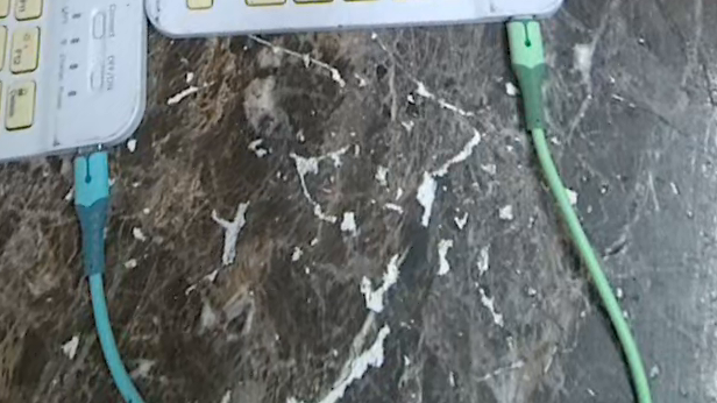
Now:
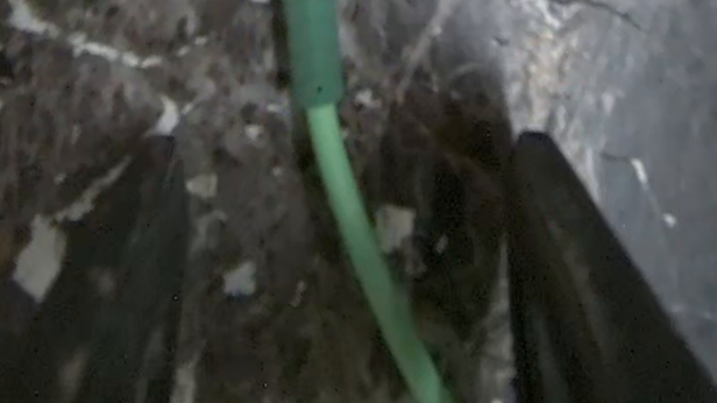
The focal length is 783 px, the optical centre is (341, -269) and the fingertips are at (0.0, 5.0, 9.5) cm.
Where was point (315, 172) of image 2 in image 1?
[538, 167]
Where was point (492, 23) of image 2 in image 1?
[605, 114]
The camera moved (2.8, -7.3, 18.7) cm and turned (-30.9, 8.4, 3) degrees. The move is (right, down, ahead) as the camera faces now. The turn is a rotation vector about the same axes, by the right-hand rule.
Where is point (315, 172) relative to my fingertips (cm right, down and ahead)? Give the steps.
In image 1: (538, 167)
Lens distortion: small
Without the rotation = (538, 167) rotated by (30.9, -8.4, -3) degrees = (410, -304)
Disparity in y = -304 - 172 = -476 px
Pixels from centre = -304 - (-269) = -35 px
Depth = (focal length * move down - pixels from centre * move ahead) / disparity = (783 * (-7.3) - (-35) * 18.7) / (-476) = (-5715.9 - (-654.5)) / (-476) = -5061.4 / (-476) = 10.6 cm
Right of the camera: about -0.4 cm
Down from the camera: about 5.5 cm
From the fingertips = (right, down, depth) - fingertips = (-0.4, 5.5, 10.6) - (0.0, 5.0, 9.5) = (-0.4, 0.5, 1.1) cm
Would closing now pinch that exact spot? maybe
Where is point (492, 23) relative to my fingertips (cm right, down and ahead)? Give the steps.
In image 1: (605, 114)
Lens distortion: small, but non-square pixels can throw off triangulation
Estimated depth: about 10.2 cm
Right of the camera: about 2.0 cm
Down from the camera: about 3.6 cm
From the fingertips = (right, down, depth) - fingertips = (2.0, 3.6, 10.2) - (0.0, 5.0, 9.5) = (2.0, -1.4, 0.7) cm
Would closing now pinch that exact spot? maybe
